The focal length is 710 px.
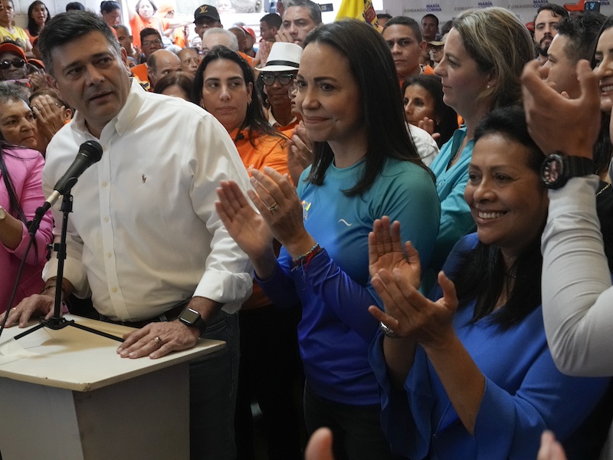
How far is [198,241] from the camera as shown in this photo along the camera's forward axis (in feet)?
6.70

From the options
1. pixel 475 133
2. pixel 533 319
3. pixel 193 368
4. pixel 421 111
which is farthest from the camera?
pixel 421 111

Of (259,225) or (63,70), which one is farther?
(63,70)

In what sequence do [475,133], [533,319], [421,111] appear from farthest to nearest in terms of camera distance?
[421,111]
[475,133]
[533,319]

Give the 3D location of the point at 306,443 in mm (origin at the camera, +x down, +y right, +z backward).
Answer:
(886, -2, -2944)

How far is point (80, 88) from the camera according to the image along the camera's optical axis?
80.0 inches

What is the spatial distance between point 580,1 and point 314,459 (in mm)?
8824

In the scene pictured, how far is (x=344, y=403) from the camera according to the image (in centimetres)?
177

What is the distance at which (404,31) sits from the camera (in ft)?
12.7

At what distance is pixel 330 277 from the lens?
5.20 feet

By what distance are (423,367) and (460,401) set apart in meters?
0.19

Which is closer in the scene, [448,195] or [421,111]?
[448,195]

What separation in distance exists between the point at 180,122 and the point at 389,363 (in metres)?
0.95

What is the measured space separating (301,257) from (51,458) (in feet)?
2.58

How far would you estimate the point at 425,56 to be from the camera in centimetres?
709

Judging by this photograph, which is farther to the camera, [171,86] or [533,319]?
[171,86]

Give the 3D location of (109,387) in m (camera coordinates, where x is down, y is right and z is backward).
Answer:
(0.37, -0.47, -1.67)

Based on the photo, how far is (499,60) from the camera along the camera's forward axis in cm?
213

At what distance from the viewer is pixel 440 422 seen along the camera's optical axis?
143 cm

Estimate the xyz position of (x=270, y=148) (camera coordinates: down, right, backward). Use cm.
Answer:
(-35, -16, -303)

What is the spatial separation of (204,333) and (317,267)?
56cm

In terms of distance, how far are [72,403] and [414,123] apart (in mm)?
2123

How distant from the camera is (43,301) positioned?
6.75 feet
